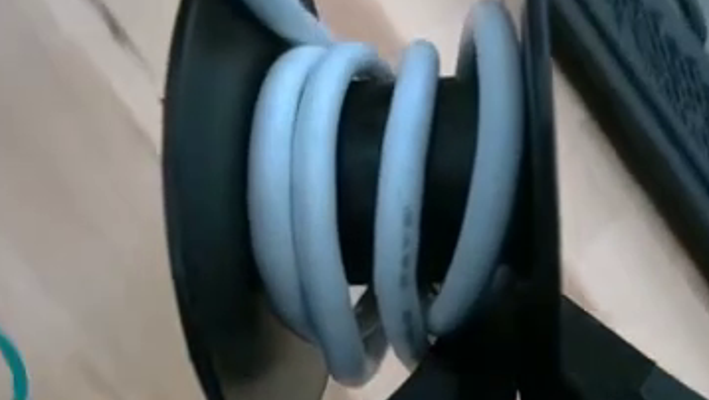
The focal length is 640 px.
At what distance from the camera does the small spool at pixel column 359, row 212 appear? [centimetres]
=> Roughly 8.3 centimetres.
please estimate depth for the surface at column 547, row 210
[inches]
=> Roughly 2.7 inches from the viewpoint.
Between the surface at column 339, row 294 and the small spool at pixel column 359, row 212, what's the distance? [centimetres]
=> roughly 1.1 centimetres
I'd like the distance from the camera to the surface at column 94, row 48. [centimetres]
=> That's 18.7 centimetres.
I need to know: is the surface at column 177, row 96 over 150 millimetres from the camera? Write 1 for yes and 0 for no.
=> 0
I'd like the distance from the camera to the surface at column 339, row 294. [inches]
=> The depth is 3.3 inches.
